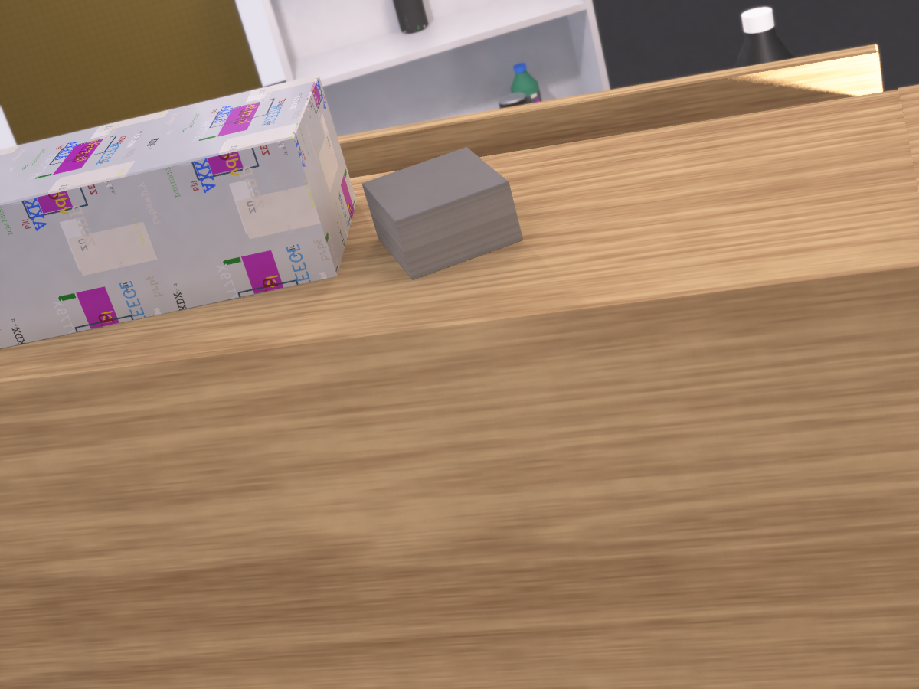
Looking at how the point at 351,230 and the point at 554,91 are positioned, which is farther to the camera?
the point at 554,91

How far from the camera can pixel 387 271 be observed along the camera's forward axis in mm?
617

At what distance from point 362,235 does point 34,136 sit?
280.7 cm

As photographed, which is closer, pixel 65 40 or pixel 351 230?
pixel 351 230

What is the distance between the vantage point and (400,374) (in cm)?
57.0

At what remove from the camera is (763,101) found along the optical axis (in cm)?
77.4

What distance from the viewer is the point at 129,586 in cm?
65.9

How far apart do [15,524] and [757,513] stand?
0.337 meters

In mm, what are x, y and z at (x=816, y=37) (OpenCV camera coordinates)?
(1151, -991, 4547)

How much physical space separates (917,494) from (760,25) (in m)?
0.927

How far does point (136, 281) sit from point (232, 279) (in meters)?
0.043

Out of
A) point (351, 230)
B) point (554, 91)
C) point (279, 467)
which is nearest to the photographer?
point (279, 467)

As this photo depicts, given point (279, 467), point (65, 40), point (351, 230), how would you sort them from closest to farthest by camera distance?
point (279, 467), point (351, 230), point (65, 40)

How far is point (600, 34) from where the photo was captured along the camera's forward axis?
517.6cm

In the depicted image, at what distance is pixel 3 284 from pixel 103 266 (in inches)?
1.85

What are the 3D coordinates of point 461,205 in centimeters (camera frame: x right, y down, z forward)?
(0.1, -5.9, 59.5)

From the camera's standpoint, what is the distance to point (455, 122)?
32.14 inches

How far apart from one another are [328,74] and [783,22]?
217.4 centimetres

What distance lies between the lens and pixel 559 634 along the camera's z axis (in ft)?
2.039

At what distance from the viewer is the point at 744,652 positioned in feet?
1.988

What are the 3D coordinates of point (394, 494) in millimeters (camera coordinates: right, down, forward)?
(-28, 64, 601)

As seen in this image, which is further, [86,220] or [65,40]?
[65,40]

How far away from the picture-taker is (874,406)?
534 mm
